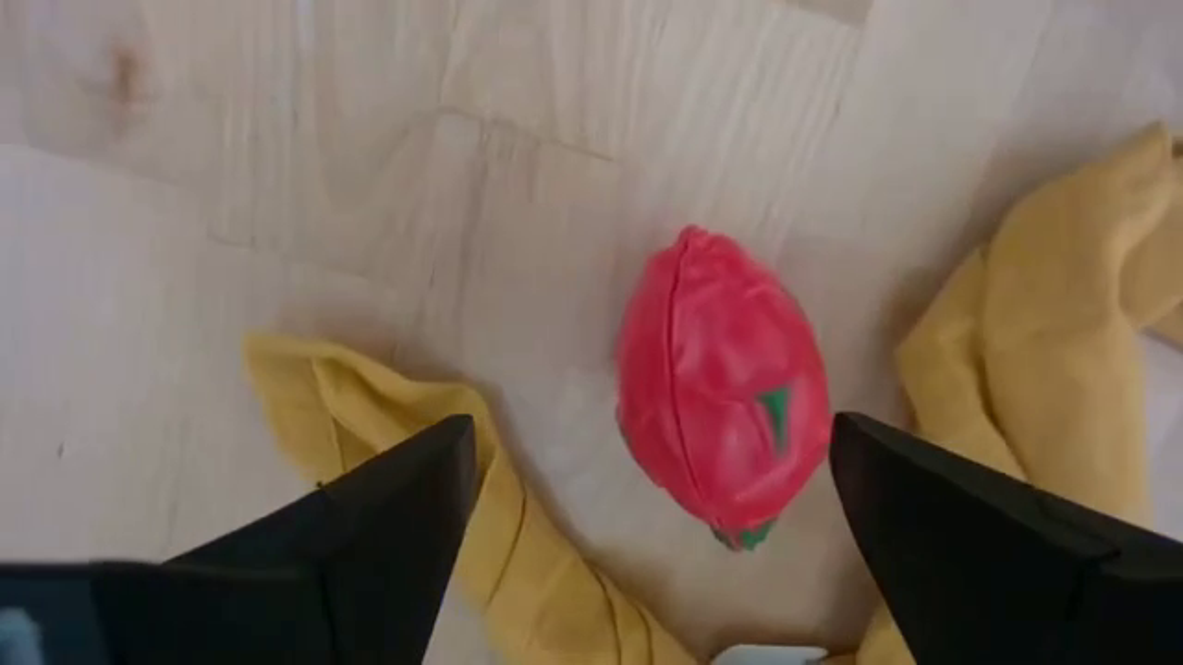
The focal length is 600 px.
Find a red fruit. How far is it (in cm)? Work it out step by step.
Location: (725, 405)
Edges: (627, 306), (817, 465)
Size in pixels = sqrt((817 - 627)**2 + (465 - 306)**2) = 248 px
Real size ~ 5.3 cm
Depth = focal length * real size / size in pixels = 600 * 5.3 / 248 = 12.8 cm
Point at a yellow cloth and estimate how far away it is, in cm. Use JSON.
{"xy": [342, 405], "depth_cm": 14.8}
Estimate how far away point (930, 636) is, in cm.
7.9
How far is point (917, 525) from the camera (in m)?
0.080
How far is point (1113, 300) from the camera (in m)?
0.128
